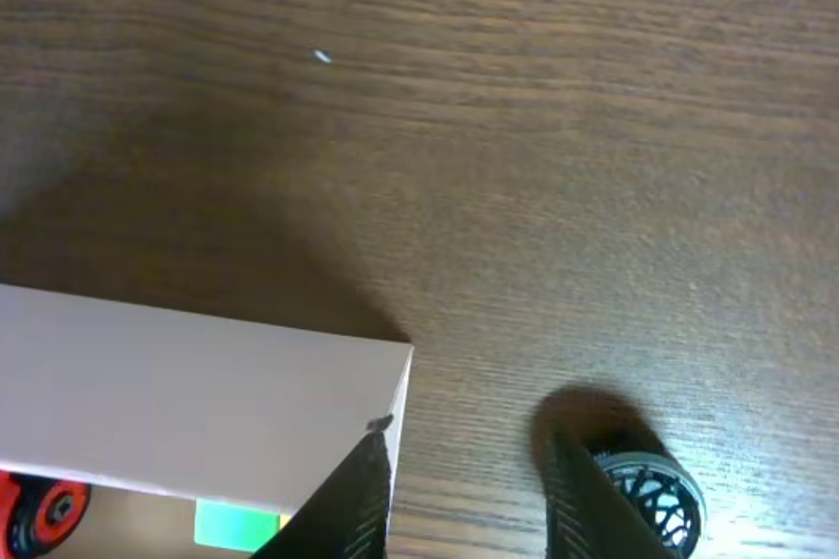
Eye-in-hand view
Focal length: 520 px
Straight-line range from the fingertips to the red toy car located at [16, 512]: 173 millimeters.
